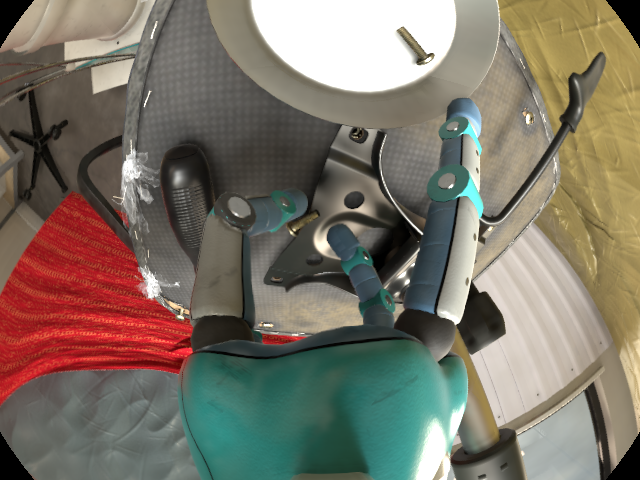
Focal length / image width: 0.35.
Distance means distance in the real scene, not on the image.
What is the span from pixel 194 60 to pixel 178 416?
0.967 metres

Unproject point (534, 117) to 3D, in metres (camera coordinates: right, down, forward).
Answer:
(0.198, -0.113, 0.116)

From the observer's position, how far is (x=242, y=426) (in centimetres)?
2.7

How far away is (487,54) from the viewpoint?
0.229 ft

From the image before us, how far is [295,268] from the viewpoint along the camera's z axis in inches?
7.85

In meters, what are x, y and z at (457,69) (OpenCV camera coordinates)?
(0.081, -0.101, 0.088)

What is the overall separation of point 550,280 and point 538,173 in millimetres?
1244

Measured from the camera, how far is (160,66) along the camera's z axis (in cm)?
7.7

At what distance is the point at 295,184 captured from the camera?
0.491ft

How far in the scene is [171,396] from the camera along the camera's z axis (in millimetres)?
556

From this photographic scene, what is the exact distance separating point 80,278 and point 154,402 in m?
0.538

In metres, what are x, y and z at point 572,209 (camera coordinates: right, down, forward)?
(1.042, -0.126, 0.494)

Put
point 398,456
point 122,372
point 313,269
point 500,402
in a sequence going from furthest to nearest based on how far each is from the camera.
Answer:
point 500,402 > point 122,372 > point 313,269 > point 398,456

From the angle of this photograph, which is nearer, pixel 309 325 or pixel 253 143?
pixel 253 143

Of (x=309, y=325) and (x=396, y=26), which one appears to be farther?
(x=309, y=325)

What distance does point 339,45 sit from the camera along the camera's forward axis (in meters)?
0.088

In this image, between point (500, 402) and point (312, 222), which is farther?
point (500, 402)

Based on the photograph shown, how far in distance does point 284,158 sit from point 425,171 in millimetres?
105

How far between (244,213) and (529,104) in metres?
0.240

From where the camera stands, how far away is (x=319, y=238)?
0.590 ft

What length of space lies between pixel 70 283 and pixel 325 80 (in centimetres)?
103.2

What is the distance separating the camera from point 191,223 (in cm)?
11.9

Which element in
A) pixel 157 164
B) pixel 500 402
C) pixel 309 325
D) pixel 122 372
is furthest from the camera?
pixel 500 402
